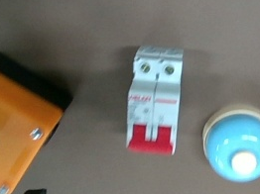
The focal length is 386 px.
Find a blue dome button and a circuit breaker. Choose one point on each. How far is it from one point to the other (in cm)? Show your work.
Blue dome button: pixel (239, 142), depth ≈ 30.5 cm
Circuit breaker: pixel (157, 100), depth ≈ 26.7 cm
Difference in the image plane ≈ 7.3 cm
Depth difference = 30.5 - 26.7 = 3.8 cm
Straight-line distance = √(difference in the image plane² + depth difference²) = √(7.3² + 3.8²) = 8.2 cm
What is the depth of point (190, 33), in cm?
31.9
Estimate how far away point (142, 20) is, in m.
0.317
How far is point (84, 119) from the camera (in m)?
0.344
